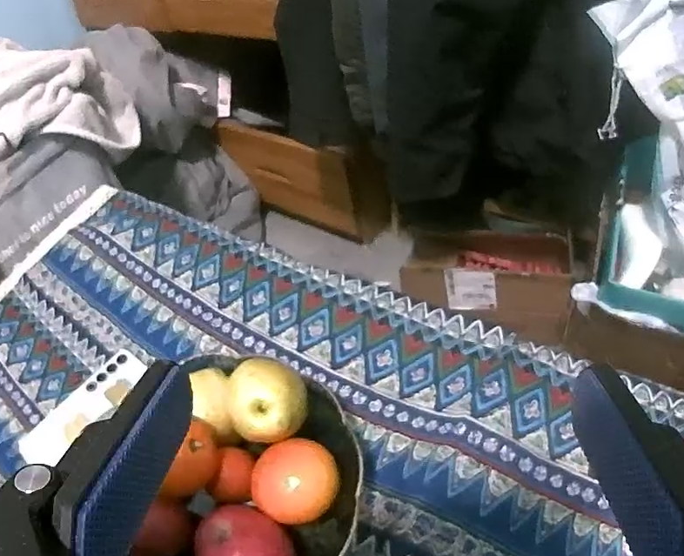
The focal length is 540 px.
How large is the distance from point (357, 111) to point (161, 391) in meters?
0.637

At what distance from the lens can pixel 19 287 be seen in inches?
22.94

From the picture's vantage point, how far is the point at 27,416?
481 millimetres

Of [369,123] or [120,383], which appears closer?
[120,383]

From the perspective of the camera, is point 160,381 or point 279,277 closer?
point 160,381

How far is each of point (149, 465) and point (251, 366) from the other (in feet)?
0.954

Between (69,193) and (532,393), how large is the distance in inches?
24.45

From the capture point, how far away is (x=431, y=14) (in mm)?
481

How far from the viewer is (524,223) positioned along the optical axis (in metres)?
0.878

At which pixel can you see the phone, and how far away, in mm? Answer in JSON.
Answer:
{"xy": [93, 405], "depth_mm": 476}

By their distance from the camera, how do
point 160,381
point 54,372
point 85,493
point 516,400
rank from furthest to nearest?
point 54,372, point 516,400, point 160,381, point 85,493

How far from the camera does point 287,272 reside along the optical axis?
53.3 cm

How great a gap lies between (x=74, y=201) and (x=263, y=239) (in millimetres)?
493

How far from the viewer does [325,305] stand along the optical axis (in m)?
0.505

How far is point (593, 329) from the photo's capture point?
546mm

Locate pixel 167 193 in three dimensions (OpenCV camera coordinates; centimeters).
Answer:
(-33.2, -15.4, 97.1)

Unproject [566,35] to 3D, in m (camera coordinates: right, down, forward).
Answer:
(0.247, -0.267, 0.515)

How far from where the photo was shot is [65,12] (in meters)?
1.065

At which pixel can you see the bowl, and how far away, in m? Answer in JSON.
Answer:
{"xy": [350, 501], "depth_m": 0.345}
